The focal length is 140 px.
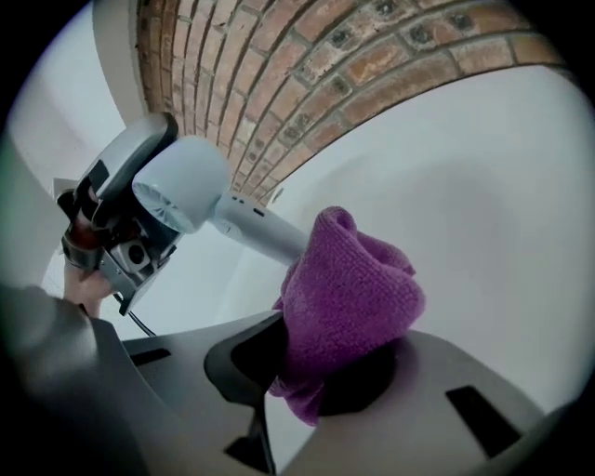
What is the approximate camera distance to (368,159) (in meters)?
0.195

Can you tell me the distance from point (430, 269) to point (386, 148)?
7.21 inches

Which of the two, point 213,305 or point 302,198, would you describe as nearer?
point 302,198

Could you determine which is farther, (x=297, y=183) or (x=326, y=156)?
(x=297, y=183)

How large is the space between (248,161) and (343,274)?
0.575m

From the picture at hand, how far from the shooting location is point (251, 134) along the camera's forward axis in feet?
1.173

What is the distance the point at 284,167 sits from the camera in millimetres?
458

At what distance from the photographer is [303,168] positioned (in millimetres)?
399

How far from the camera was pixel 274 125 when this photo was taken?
308 millimetres

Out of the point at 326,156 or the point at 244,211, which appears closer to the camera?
the point at 244,211

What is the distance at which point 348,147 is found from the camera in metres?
0.249

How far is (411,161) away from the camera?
13.2 centimetres

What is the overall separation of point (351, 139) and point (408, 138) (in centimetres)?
13.4

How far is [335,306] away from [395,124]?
280mm

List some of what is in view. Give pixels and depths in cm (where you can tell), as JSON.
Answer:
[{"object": "fan", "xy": [185, 181]}, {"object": "bunched purple cloth", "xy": [350, 288], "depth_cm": 6.5}]

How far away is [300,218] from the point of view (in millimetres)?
298

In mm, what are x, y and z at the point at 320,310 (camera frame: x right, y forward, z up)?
(10, 70, -37)

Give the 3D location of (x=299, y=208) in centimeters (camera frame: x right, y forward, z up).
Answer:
(-0.3, 31.8, 7.4)
